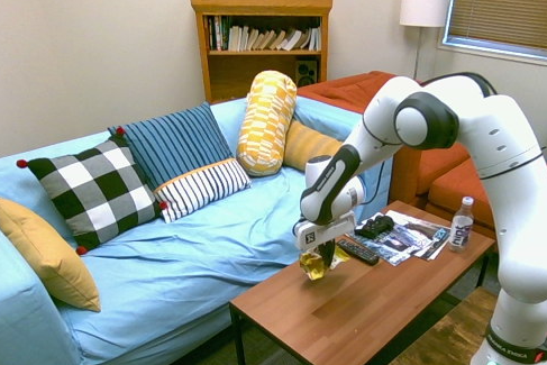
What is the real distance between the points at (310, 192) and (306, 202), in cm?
2.9
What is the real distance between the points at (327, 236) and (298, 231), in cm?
9.9
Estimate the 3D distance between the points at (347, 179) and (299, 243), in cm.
31.2
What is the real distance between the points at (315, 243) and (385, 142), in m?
0.426
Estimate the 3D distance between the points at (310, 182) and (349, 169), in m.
0.221
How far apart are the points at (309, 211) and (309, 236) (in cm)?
17.4
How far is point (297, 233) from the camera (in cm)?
123.9
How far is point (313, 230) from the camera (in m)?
1.256
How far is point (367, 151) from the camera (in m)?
0.949
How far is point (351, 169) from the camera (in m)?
0.971
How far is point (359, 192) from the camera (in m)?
1.133
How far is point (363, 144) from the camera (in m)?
0.948
